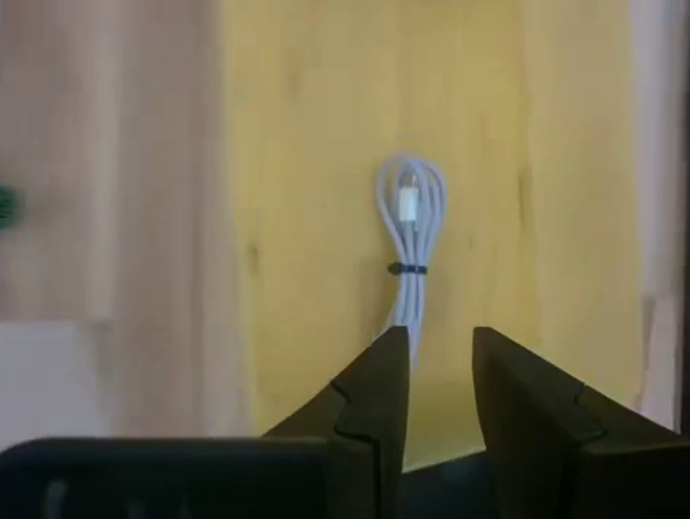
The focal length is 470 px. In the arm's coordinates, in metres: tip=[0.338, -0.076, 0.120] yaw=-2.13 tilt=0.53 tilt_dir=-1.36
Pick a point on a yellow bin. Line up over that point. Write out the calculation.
Yellow bin: at (365, 117)
Where the gripper would land: (314, 299)
Gap right in the image ≈ 0.025 m
Gap up in the image ≈ 0.094 m
Image right, in the arm's axes = (cos(yaw), sin(yaw)) = (cos(-2.13), sin(-2.13)) = (-0.531, -0.848)
Image up, in the arm's axes = (-sin(yaw), cos(yaw)) = (0.848, -0.531)
Move = gap right × image right + gap up × image up = 0.025 × (-0.531, -0.848) + 0.094 × (0.848, -0.531) = (0.066, -0.071) m
Goal = tip + move = (0.338, -0.076) + (0.066, -0.071) = (0.404, -0.147) m
Length of the move = √(0.066² + (-0.071)²) = 0.097 m
Lined up before moving (within 0.02 m)? 0.097 ≥ 0.02, so no
